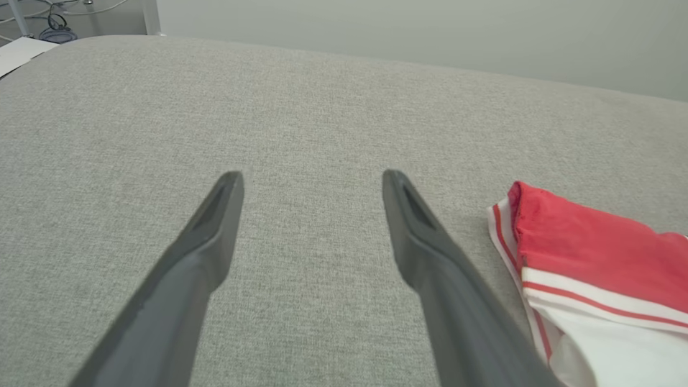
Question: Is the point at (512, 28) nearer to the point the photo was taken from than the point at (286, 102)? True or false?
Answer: false

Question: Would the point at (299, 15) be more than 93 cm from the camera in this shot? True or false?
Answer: false

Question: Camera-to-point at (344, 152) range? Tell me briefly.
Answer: Roughly 28.0 cm from the viewpoint.

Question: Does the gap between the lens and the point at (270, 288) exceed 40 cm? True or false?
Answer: false

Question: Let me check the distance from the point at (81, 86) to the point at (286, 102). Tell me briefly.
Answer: About 19.8 cm, straight-line.

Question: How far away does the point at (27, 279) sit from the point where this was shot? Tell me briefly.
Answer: Close to 17.4 cm.

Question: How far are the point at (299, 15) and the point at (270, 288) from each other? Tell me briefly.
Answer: About 56.3 cm apart.

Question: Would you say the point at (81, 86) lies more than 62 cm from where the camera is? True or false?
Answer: false

